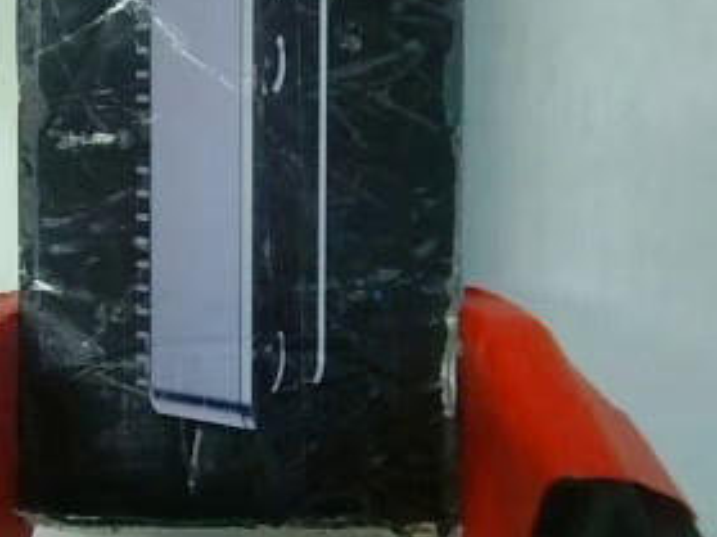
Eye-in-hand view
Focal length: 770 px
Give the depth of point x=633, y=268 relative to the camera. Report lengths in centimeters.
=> It's about 13.6 cm away.
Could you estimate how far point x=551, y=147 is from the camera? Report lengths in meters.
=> 0.141 m.
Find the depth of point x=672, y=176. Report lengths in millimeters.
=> That's 139 mm.
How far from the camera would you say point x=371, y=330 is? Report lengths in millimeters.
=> 101 mm from the camera.
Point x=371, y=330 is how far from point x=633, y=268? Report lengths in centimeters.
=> ~5.5 cm
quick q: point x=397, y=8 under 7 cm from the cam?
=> nope
